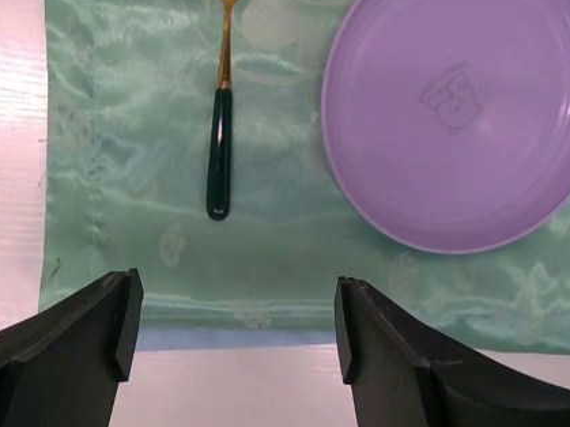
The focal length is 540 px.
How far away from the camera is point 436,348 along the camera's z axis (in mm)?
93

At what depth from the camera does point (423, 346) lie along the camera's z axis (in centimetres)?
9.4

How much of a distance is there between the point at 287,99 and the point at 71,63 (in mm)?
133

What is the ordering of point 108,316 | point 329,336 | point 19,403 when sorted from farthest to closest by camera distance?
point 329,336, point 108,316, point 19,403

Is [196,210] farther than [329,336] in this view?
No

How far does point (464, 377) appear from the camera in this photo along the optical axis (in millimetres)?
80

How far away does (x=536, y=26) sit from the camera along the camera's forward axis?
1.176 ft

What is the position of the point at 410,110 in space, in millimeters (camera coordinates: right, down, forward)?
(81, -67, 356)

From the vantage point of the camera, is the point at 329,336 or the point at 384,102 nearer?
the point at 384,102

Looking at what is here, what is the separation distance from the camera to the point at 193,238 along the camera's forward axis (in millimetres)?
344

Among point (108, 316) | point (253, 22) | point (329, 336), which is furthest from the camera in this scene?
point (329, 336)

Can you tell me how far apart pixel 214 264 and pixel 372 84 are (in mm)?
154

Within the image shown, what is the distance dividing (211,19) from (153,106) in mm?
63

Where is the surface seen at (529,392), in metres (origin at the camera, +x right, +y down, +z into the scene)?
(0.033, 0.024, 0.072)

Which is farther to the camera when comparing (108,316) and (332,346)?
(332,346)

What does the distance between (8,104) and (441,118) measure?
0.899ft

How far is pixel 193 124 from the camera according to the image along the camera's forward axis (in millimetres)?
334

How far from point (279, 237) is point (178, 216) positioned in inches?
2.65

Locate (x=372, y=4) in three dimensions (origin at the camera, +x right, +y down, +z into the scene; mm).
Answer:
(54, -129, 337)

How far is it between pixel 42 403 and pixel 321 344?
1.018ft

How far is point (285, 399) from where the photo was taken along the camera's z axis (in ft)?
1.28

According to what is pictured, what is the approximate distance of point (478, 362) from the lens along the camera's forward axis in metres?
0.09

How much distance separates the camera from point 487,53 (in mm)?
358
